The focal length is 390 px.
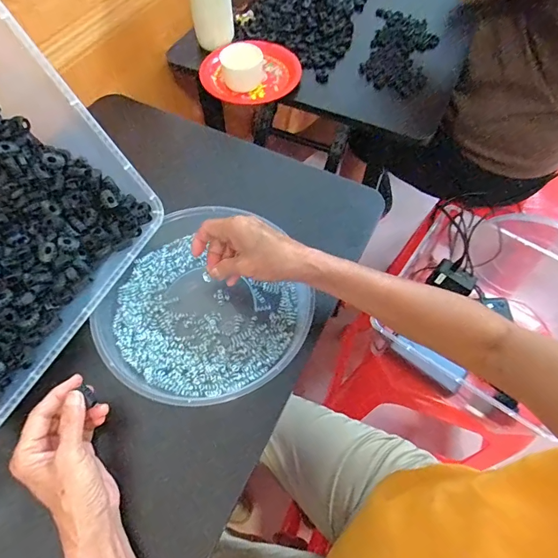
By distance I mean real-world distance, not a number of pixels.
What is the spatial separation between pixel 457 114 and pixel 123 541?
856mm

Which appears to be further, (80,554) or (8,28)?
(8,28)

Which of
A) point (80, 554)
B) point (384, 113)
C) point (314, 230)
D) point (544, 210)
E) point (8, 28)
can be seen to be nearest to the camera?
point (80, 554)

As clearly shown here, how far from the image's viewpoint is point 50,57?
1.746 ft

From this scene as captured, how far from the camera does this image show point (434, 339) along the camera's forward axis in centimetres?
38.2

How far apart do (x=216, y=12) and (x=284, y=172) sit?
315mm

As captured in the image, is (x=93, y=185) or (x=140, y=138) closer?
(x=93, y=185)

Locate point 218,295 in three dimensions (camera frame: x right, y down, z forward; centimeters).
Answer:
(-7.1, 1.9, 45.6)

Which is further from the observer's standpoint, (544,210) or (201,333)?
(544,210)

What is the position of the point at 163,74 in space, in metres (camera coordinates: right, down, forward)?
(-0.222, -0.394, 0.745)

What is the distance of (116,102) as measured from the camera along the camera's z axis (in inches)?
24.34

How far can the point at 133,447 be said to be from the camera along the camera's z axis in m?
0.412

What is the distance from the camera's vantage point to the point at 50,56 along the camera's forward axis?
1.743 feet

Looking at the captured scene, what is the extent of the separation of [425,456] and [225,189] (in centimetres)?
49.3

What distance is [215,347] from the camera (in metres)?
0.424

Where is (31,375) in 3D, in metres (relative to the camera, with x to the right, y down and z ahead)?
(-0.237, 0.092, 0.371)

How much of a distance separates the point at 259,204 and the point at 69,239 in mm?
285

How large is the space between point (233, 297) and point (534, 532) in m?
0.332

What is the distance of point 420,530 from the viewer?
0.956ft

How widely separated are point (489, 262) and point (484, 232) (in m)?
0.073

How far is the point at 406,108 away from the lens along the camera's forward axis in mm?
667

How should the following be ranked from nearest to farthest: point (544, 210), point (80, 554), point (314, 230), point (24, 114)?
point (80, 554) < point (24, 114) < point (314, 230) < point (544, 210)

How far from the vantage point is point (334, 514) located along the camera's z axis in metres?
0.528
